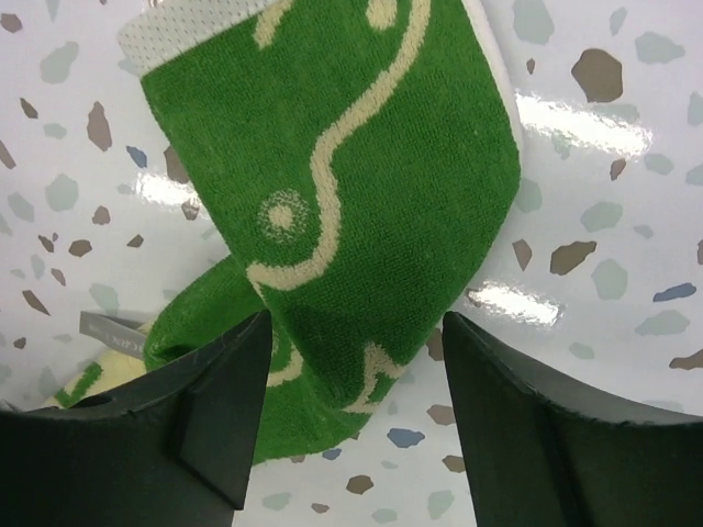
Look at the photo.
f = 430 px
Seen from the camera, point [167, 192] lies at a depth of 20.1 centimeters.
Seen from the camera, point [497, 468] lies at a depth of 9.0 centimeters.
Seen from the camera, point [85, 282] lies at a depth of 22.4 centimeters.
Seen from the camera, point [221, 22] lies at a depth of 15.2 centimeters.
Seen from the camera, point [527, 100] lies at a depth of 16.6 centimeters.
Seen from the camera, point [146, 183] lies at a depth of 20.1 centimeters.
